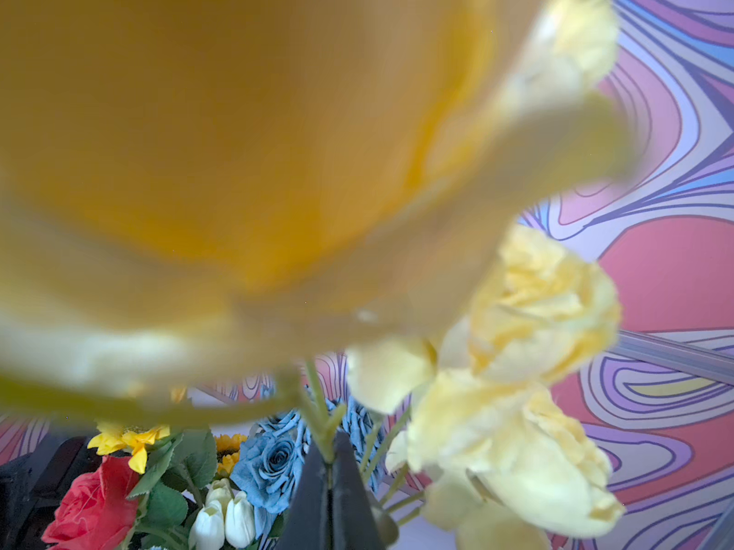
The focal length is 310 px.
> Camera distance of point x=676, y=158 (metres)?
0.450 metres
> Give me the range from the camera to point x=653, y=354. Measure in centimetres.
53.9 centimetres
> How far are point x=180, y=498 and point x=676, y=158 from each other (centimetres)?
70.6 centimetres
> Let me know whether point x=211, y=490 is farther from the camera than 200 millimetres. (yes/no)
yes
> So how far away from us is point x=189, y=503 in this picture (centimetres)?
30.1 centimetres
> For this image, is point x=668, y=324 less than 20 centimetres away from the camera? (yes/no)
no
